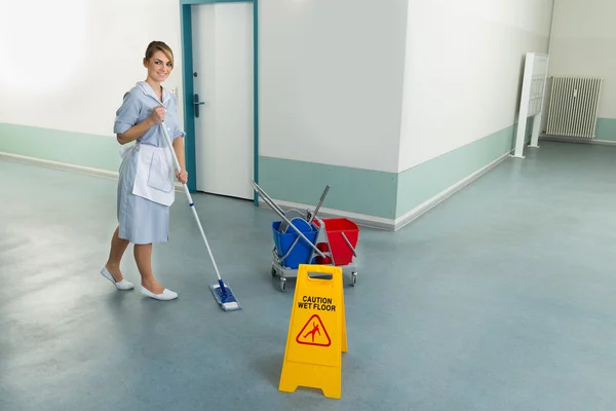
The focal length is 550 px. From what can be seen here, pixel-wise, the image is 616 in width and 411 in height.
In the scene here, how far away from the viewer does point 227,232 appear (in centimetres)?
488

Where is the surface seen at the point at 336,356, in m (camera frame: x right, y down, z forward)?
(0.13, 0.68, 2.48)

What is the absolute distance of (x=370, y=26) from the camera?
4.76 m

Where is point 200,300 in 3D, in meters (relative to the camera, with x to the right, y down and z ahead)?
(-0.68, 0.60, 3.49)

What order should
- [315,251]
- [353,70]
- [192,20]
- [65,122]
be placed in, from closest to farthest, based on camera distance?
[315,251] → [353,70] → [192,20] → [65,122]

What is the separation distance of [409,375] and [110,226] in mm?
3328

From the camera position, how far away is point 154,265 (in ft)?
13.4

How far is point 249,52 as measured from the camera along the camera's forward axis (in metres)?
5.59

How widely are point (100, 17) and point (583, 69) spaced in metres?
9.08

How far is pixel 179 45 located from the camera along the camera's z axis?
19.5ft

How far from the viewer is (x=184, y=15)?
5.80 metres

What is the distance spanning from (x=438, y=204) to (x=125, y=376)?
13.6ft

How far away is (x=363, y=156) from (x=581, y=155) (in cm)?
613

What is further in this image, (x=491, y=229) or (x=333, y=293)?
(x=491, y=229)

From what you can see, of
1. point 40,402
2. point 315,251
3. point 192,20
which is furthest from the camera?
point 192,20

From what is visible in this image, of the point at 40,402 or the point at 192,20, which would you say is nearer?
the point at 40,402

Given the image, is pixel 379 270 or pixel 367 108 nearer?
pixel 379 270

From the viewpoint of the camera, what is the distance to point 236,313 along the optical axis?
3311 millimetres

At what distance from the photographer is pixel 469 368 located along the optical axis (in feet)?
9.07

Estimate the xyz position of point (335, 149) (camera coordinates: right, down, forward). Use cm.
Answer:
(26, -53, 517)

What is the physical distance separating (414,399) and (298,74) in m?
3.49

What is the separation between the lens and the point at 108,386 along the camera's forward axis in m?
2.54

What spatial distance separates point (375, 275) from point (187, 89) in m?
3.20
